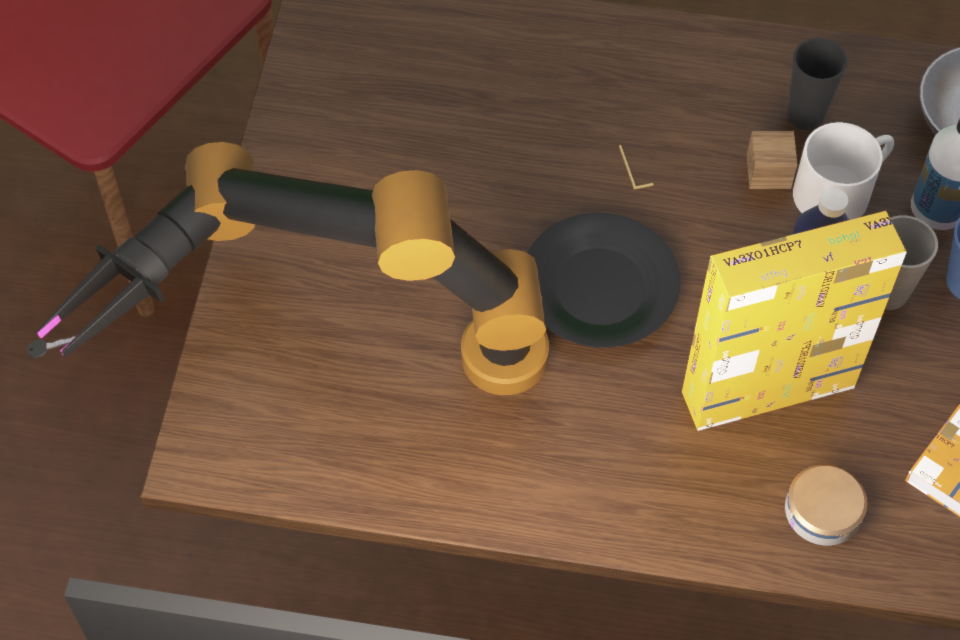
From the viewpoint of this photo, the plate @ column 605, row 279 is two hundred eleven centimetres away.
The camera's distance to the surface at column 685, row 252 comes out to two hundred fourteen centimetres.
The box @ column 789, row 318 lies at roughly one hundred eighty-five centimetres from the camera.
